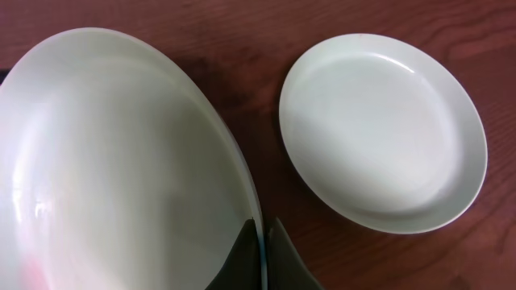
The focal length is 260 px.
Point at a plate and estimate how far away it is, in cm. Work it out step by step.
Location: (382, 130)
Edge pixels: (303, 54), (462, 212)
Apparent size = √((462 - 303)² + (212 - 54)²) = 224 px
Physical size ≈ 18.9 cm
Depth = focal length · physical size / apparent size = 260 · 18.9 / 224 = 21.9 cm
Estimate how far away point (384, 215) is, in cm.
21.4
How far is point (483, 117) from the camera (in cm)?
26.2
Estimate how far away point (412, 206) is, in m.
0.220
